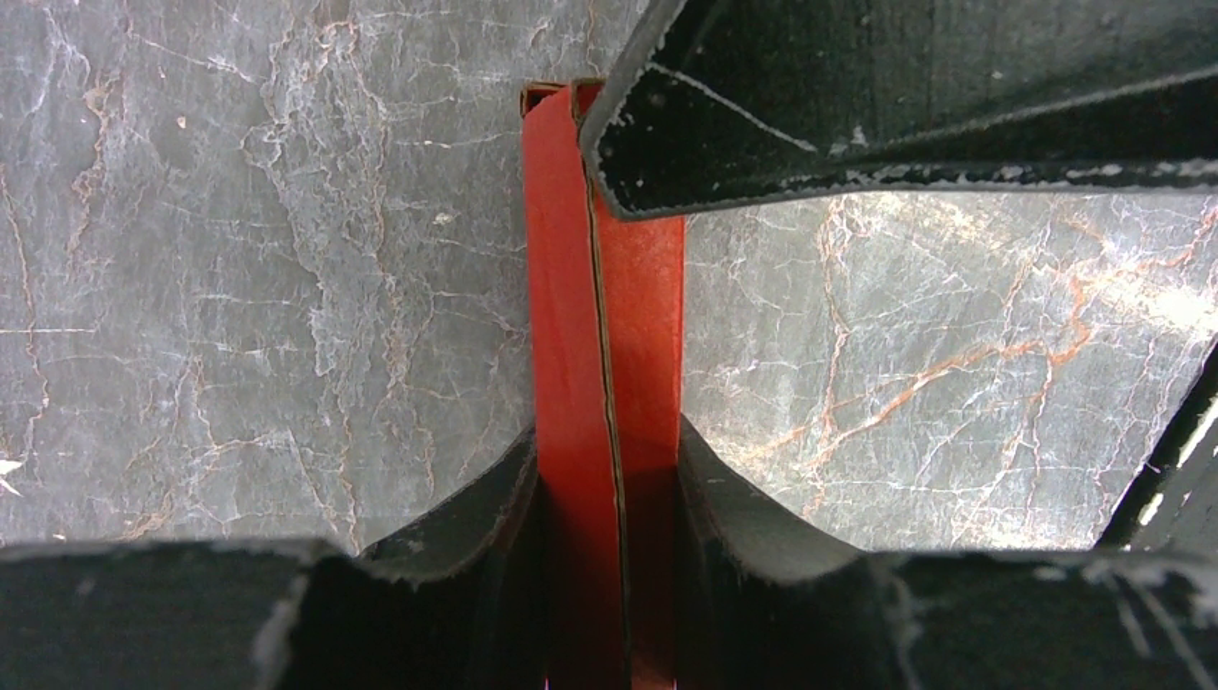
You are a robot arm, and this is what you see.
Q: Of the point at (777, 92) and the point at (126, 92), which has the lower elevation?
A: The point at (126, 92).
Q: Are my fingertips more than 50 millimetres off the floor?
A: No.
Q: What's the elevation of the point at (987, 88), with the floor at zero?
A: 118 millimetres.
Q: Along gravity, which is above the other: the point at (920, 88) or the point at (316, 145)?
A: The point at (920, 88).
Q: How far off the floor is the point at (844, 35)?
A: 118 millimetres.
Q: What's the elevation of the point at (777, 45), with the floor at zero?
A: 117 millimetres.
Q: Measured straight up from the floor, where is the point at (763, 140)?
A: 111 millimetres.
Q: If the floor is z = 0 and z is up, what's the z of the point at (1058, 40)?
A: 121 millimetres.
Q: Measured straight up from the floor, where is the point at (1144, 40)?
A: 122 millimetres.
